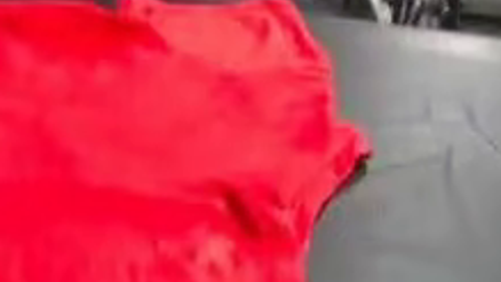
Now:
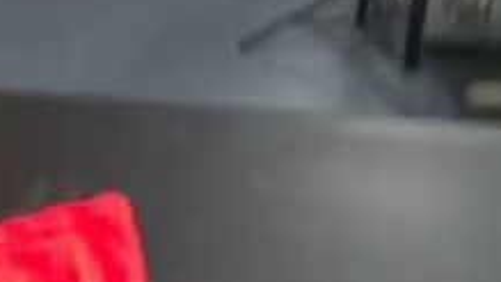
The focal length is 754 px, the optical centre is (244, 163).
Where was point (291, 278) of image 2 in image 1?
[340, 74]
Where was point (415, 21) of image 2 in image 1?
hidden
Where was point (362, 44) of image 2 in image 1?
hidden
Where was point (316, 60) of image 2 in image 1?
hidden
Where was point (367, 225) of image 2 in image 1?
[388, 61]
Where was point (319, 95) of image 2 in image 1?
hidden
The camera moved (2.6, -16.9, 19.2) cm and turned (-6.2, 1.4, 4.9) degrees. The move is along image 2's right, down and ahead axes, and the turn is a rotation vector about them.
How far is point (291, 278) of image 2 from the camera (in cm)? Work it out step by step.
In image 1: (340, 74)
Lens distortion: small
Without the rotation = (340, 74) rotated by (6.2, -1.4, -4.9) degrees = (311, -17)
Parallax in y = -17 − 278 = -295 px
Pixels from centre = -17 − 163 = -180 px
Depth = (focal length × move down − pixels from centre × move ahead) / parallax = (754 × (-16.9) − (-180) × 19.2) / (-295) = (-12742.6 − (-3456)) / (-295) = -9286.6 / (-295) = 31.5 cm
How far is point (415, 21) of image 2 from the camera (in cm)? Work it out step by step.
In image 1: hidden, so can't triangulate
Estimated depth ≈ 208.3 cm
